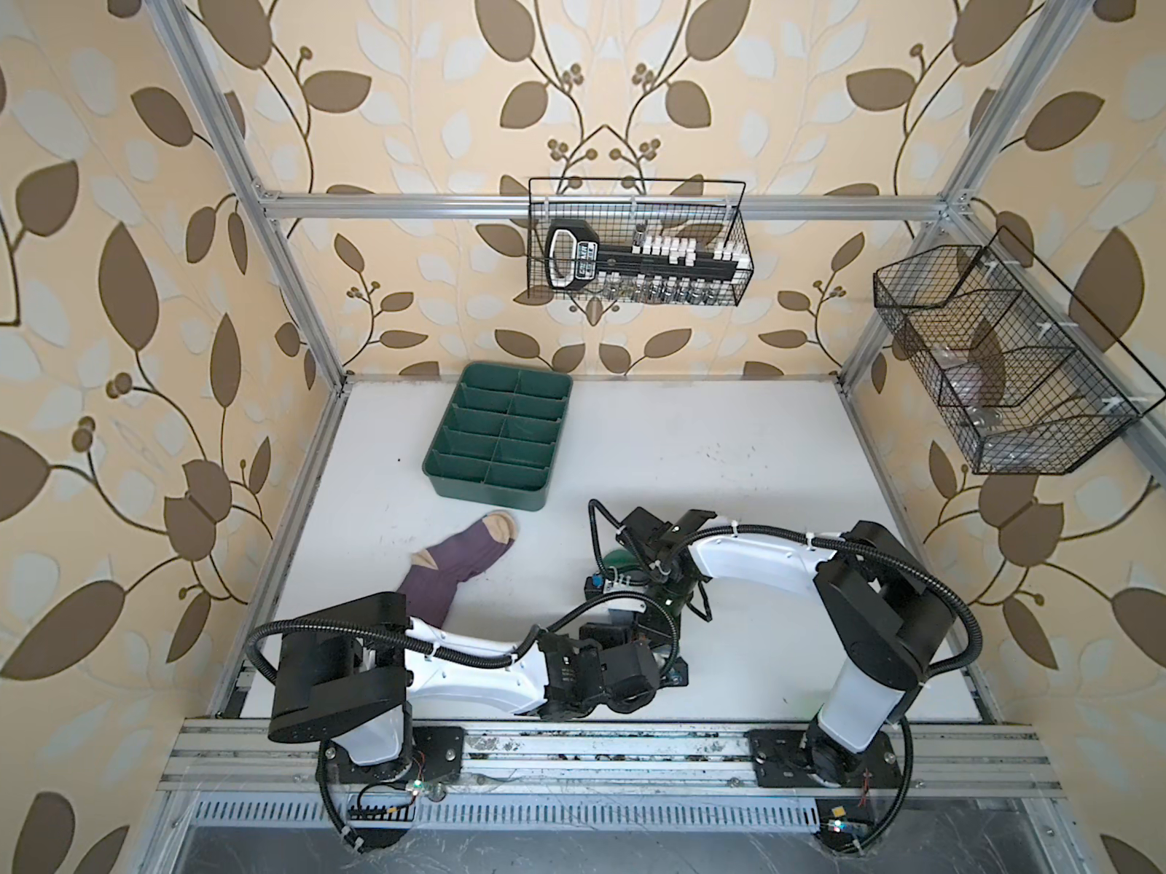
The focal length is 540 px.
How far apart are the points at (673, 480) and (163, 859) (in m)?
0.933
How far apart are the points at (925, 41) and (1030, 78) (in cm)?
15.8
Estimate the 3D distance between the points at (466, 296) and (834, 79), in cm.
70.9
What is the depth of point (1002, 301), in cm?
79.1
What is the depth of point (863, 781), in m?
0.728
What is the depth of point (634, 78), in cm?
80.0
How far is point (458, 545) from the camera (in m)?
0.956
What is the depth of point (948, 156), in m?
0.878
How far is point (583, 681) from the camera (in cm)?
61.6
